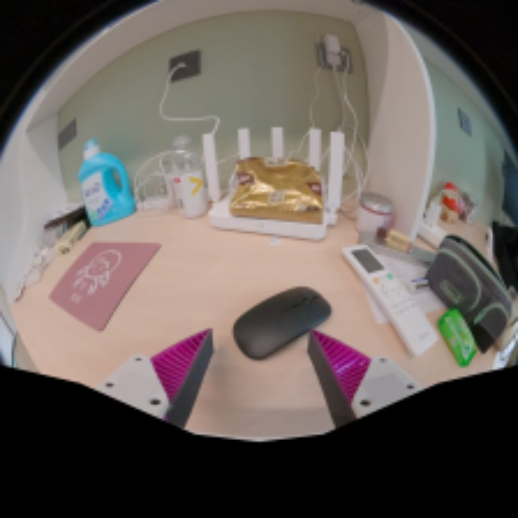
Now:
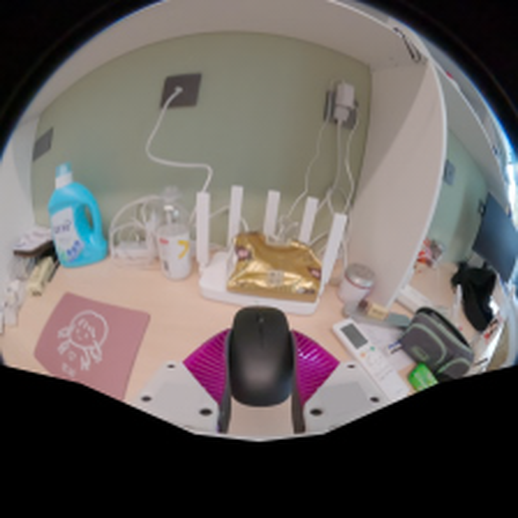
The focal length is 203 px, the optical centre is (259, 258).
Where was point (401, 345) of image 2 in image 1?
[427, 282]
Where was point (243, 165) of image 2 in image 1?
[251, 113]
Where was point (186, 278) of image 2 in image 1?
[201, 216]
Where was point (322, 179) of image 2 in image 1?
[330, 118]
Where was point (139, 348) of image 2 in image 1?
[143, 270]
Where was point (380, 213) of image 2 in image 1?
[390, 142]
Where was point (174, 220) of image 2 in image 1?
[185, 161]
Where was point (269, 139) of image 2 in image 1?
[270, 89]
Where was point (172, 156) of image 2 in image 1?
[186, 116]
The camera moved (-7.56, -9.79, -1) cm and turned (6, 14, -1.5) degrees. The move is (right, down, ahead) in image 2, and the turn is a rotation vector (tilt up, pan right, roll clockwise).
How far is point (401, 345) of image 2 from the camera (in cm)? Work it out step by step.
In image 1: (427, 282)
Lens distortion: too large to triangulate
Depth by eye ≈ 28.4 cm
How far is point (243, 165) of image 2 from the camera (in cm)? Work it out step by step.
In image 1: (251, 113)
Lens distortion: too large to triangulate
Depth by eye ≈ 42.4 cm
